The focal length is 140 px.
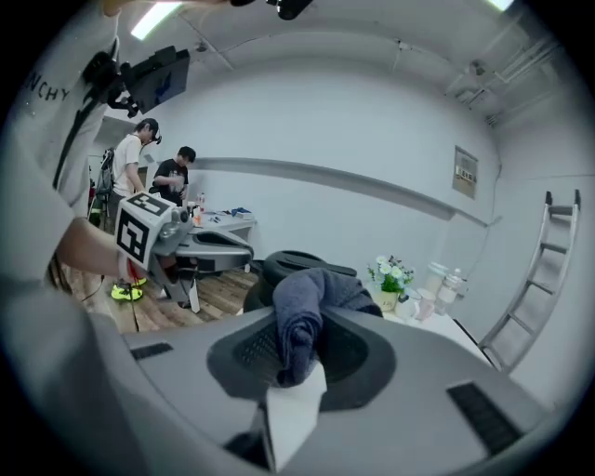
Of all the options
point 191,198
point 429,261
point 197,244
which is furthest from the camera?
point 191,198

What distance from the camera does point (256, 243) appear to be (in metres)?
1.840

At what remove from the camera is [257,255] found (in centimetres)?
187.0

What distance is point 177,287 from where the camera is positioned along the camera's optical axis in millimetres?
163

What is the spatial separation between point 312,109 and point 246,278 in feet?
7.411

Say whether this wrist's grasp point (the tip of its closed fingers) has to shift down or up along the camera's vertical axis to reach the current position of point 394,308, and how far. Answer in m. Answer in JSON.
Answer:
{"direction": "down", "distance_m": 0.210}

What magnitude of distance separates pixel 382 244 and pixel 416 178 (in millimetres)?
807

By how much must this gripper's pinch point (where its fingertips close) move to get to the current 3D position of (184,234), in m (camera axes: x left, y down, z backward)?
(0.160, -0.055, -0.065)

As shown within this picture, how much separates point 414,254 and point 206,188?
2987 millimetres

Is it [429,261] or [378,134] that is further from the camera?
[429,261]

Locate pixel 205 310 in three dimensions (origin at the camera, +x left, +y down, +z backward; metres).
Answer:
(0.892, 0.706, -1.109)

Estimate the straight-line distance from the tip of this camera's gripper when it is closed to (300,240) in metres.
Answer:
1.578

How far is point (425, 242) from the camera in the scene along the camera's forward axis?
4.407 feet

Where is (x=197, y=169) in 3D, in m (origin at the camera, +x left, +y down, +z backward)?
(1.648, -1.079, -1.864)

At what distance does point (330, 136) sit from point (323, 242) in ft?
3.903

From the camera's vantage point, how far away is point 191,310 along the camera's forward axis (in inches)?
40.92

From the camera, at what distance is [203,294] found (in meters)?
1.297

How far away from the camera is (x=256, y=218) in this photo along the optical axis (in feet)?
5.803

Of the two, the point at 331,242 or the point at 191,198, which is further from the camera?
the point at 191,198

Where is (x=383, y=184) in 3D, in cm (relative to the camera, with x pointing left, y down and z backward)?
(-92.1, -56.6, -135.9)

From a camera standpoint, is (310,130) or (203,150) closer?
(310,130)

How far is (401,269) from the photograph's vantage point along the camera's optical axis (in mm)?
436

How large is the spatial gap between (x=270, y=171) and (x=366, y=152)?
1115 mm

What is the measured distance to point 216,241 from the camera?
0.675 feet

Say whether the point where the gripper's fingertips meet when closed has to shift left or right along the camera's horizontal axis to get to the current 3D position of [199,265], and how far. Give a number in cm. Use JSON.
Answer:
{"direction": "left", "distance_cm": 12.4}

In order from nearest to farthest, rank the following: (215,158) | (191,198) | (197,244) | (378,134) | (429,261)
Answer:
(197,244) → (378,134) → (429,261) → (215,158) → (191,198)

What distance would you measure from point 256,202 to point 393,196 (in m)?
1.635
